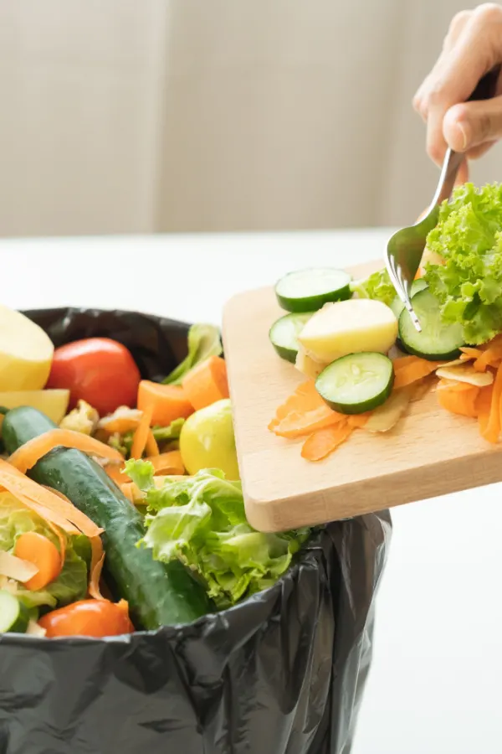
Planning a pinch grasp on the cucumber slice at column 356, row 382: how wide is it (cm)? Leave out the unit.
5.1
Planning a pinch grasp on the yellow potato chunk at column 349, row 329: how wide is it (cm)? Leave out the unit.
3.6
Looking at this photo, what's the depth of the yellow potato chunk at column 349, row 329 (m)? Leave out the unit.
0.964
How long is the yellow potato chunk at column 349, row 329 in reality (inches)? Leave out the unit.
2.7
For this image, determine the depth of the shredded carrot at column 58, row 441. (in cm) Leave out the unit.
103.2
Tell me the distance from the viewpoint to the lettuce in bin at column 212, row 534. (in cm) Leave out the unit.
91.9
